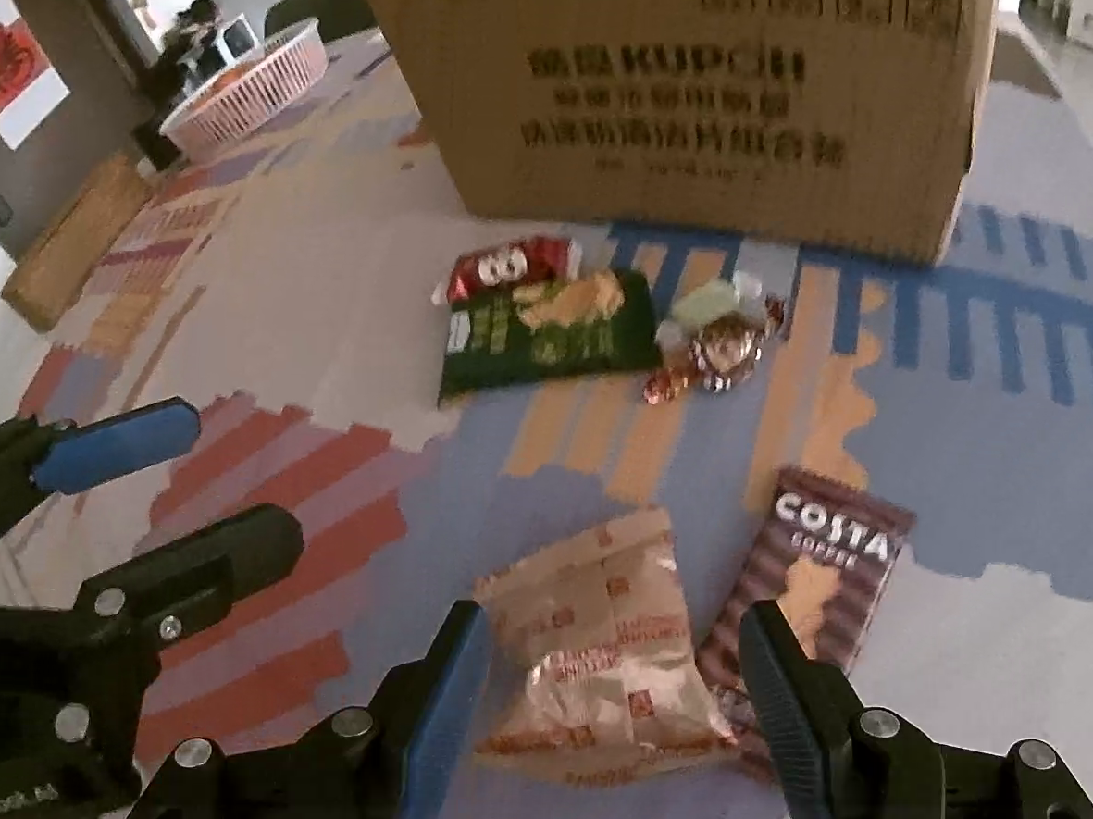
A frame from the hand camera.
If the camera moved only as far as the green snack packet seen at (593, 324) is away, would it still fall short of the brown packet seen at (614, 704)? Answer in JSON.
=> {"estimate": "no"}
Imagine walking toward the camera from a point far beyond both objects along its line of sight. Which would you reach second, the brown packet seen at (614, 704) or the green snack packet seen at (593, 324)? Answer in JSON.
=> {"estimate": "the brown packet"}
